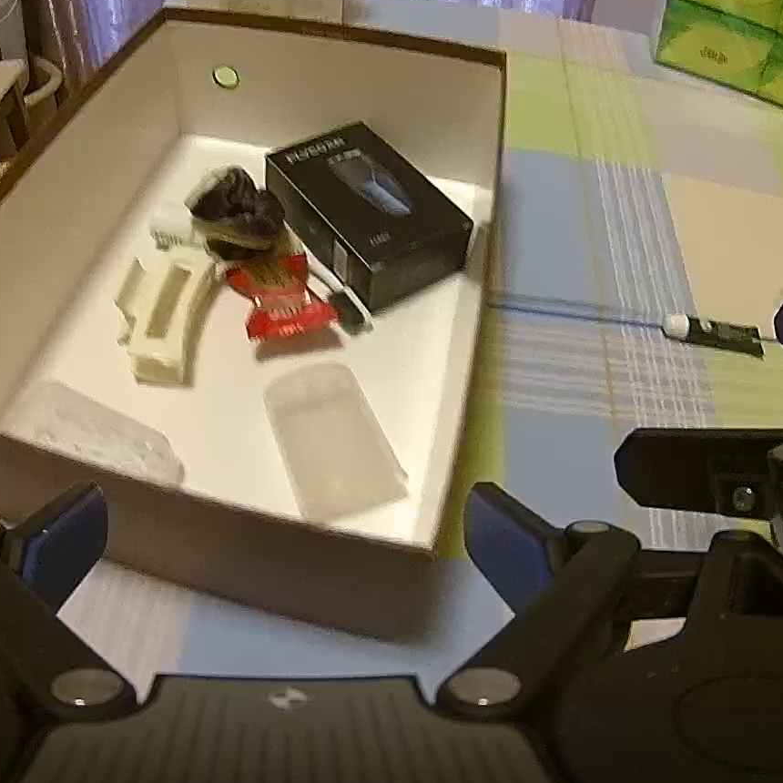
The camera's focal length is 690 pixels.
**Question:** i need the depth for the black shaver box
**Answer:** 38.6 cm

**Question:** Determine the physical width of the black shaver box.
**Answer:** 8.3 cm

